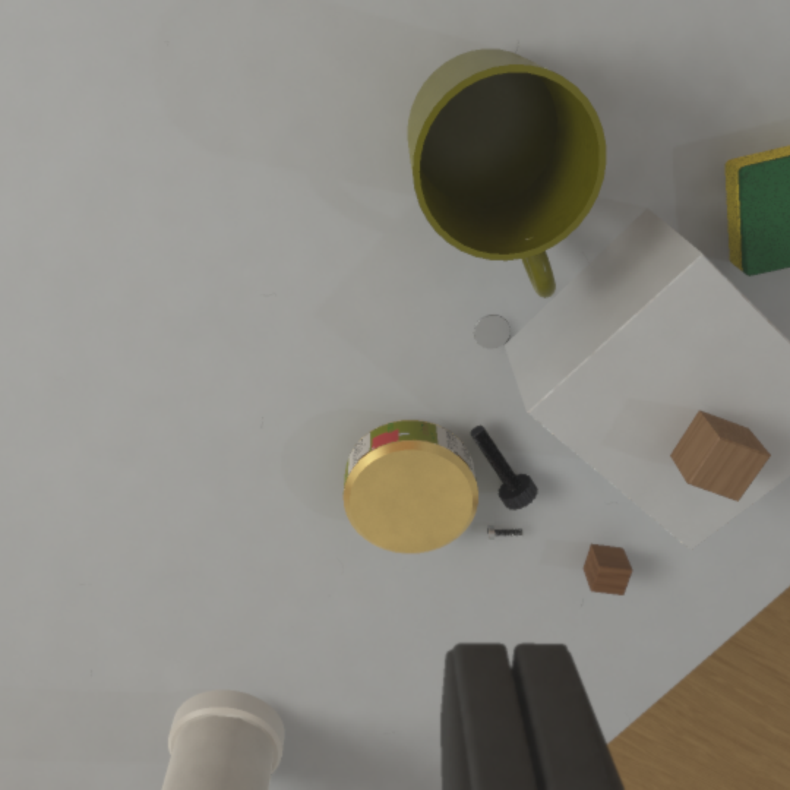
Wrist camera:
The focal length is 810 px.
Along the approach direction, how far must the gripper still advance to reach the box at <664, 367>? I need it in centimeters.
Approx. 27.9 centimeters.
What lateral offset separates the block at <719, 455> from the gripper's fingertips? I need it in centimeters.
Approximately 15.4 centimeters to the right.
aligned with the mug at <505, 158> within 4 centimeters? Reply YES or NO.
NO.
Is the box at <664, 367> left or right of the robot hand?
Hmm, right.
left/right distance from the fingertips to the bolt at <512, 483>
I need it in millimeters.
Around 80 millimeters to the right.
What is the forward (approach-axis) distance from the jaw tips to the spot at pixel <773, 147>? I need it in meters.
Around 0.369 meters forward.
